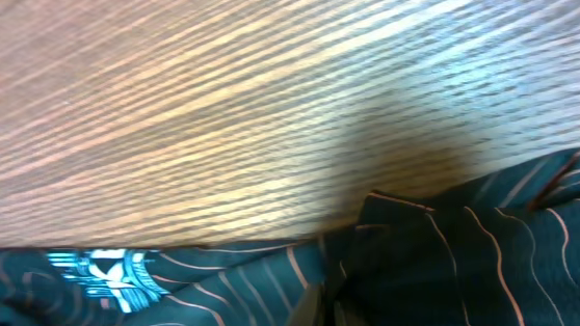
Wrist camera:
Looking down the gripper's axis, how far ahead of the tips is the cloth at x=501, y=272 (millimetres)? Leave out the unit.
14

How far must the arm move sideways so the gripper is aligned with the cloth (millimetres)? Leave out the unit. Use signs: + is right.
56

